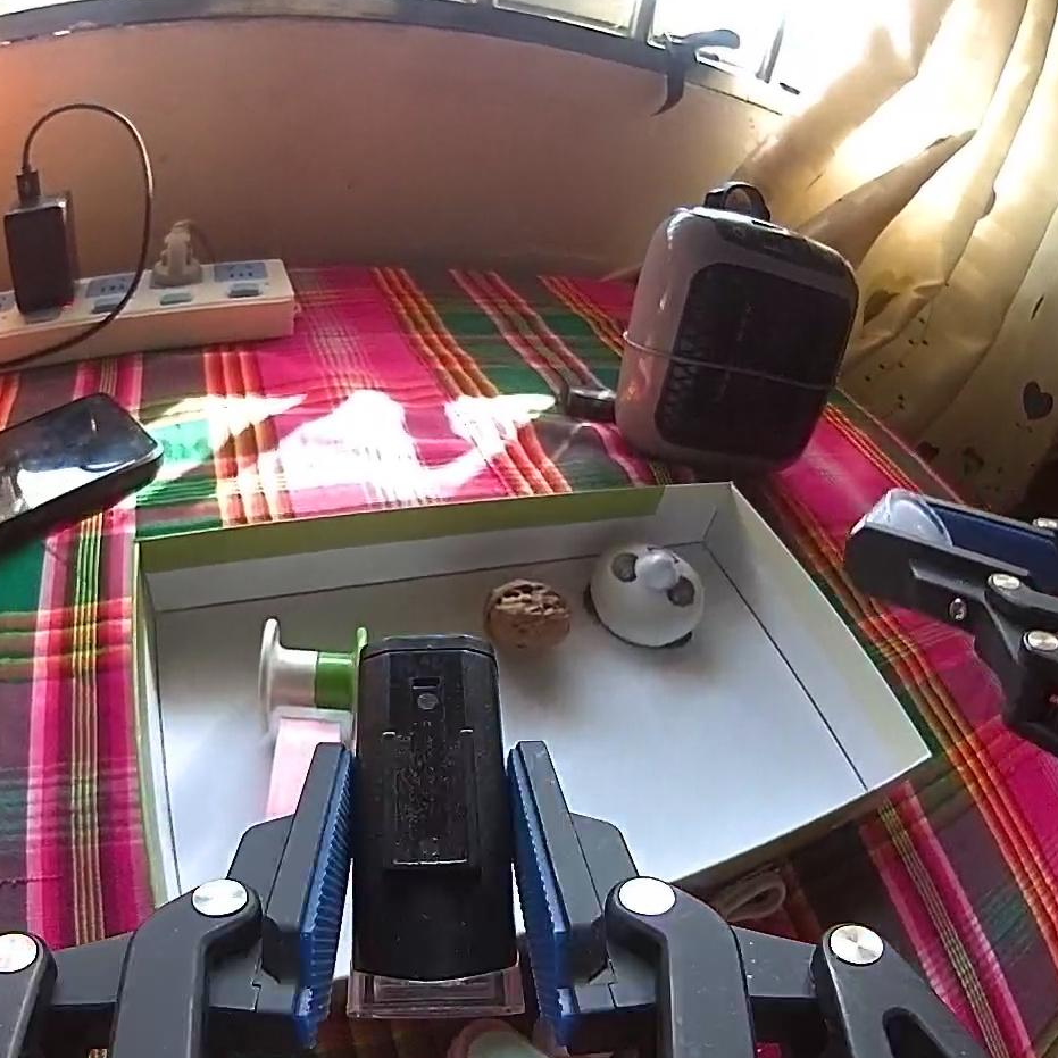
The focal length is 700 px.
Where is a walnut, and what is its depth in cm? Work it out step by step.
Location: (525, 615)
Opposite edges: (484, 614), (571, 614)
Apparent size = 571 − 484 = 87 px
Physical size ≈ 2.9 cm
Distance = focal length × physical size / apparent size = 700 × 2.9 / 87 = 23.3 cm
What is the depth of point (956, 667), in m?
0.27
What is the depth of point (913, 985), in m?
0.05
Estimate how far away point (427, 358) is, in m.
0.40
